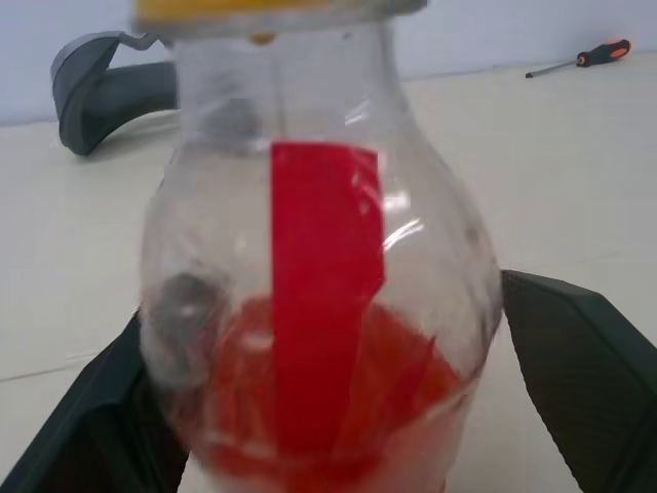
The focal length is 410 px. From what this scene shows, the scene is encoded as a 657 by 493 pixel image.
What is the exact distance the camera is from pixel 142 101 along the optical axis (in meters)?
0.342

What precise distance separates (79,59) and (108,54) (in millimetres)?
24

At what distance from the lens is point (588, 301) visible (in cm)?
7.1

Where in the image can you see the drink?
(329, 411)

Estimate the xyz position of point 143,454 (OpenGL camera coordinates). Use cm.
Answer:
(-2.9, -3.3, -6.4)

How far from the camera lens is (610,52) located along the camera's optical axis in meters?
0.500

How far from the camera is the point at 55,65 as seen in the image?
1.090 ft

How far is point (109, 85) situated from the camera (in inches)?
12.55

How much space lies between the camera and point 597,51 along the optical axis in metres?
0.504

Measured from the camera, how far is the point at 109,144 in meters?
0.365

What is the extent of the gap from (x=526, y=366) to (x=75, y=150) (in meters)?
0.375

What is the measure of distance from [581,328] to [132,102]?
0.367 m

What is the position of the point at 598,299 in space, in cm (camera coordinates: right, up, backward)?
(4.8, -0.9, -7.2)

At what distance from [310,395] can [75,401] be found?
3.6cm

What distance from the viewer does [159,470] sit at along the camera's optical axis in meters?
0.067
